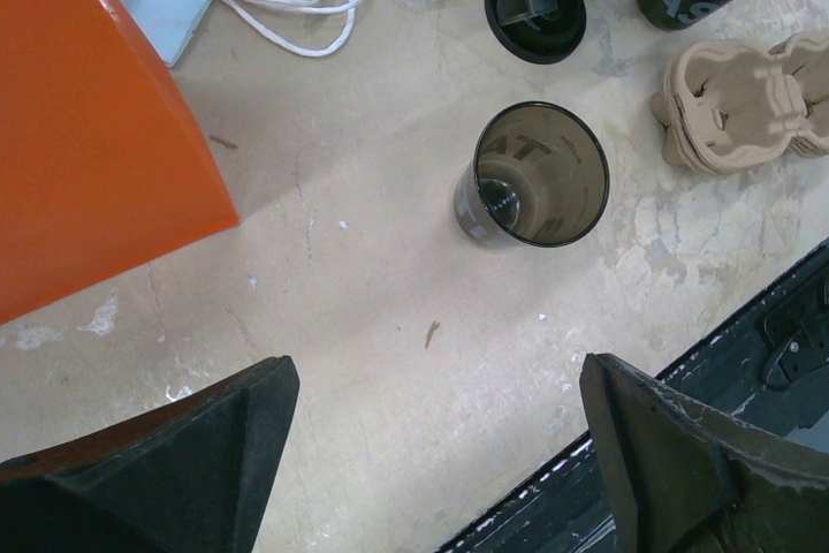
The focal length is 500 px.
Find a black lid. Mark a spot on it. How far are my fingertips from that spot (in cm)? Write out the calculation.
Where the fingertips would meet: pixel (440, 365), depth ~ 14.8 cm
Black lid: pixel (542, 37), depth ~ 39.3 cm
Ahead = object depth - fingertip depth = 39.3 - 14.8 = 24.5 cm
Right of the fingertips ~ 6.9 cm
Down from the fingertips ~ -21.9 cm
Total distance = sqrt(ahead**2 + right**2 + down**2) = sqrt(24.5**2 + 6.9**2 + (-21.9)**2) = 33.6 cm
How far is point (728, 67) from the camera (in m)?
0.407
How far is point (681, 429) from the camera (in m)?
0.093
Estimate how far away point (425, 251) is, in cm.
36.4
